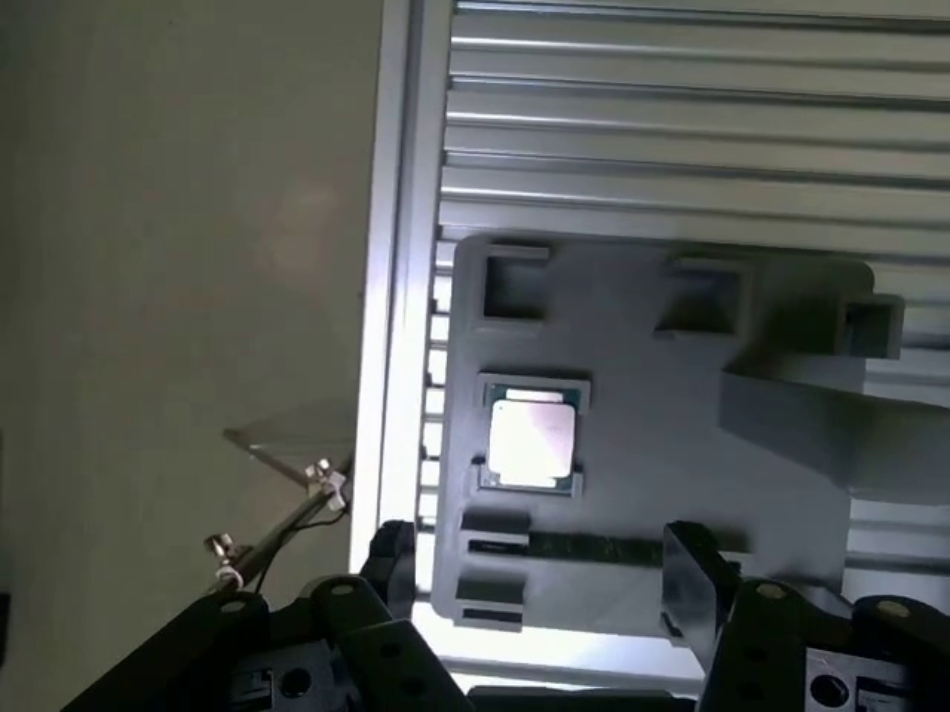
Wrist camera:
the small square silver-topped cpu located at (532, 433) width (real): 4.1 centimeters
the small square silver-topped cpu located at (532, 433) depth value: 29.0 centimeters
